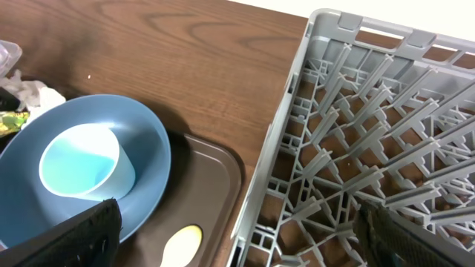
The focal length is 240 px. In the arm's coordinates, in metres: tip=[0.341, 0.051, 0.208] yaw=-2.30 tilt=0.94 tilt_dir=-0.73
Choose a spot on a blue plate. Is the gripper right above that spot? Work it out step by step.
Blue plate: pixel (35, 210)
Where the gripper would land: (235, 244)
Gap right in the picture ≈ -0.241 m
Gap up in the picture ≈ 0.041 m
Picture right, in the arm's axes = (cos(yaw), sin(yaw)) = (cos(-2.30), sin(-2.30)) = (-0.666, -0.746)
Picture up, in the arm's axes = (-sin(yaw), cos(yaw)) = (0.746, -0.666)
Move = gap right × picture right + gap up × picture up = -0.241 × (-0.666, -0.746) + 0.041 × (0.746, -0.666) = (0.191, 0.152) m
New position = tip + move = (0.341, 0.051) + (0.191, 0.152) = (0.532, 0.203) m
Distance to move = √(0.191² + 0.152²) = 0.244 m
Lined up (within 0.02 m)? 0.244 ≥ 0.02, so no
